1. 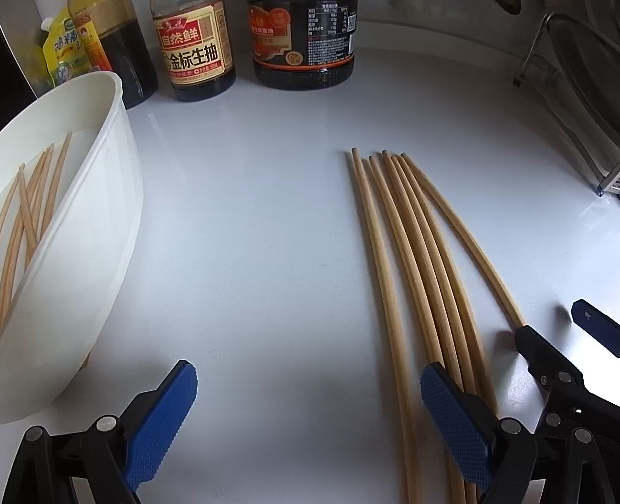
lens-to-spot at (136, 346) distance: 136 millimeters
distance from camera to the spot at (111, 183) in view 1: 117 millimeters
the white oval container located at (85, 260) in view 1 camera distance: 102 millimeters
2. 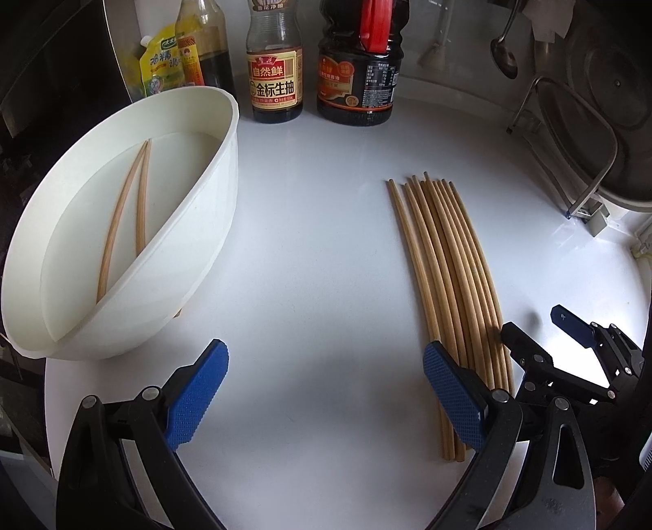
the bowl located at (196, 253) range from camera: 128 millimeters
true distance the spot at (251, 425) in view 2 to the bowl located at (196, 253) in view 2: 108 millimeters
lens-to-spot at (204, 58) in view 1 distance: 207 millimeters
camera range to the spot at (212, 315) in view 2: 159 millimeters
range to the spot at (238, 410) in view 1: 122 millimeters
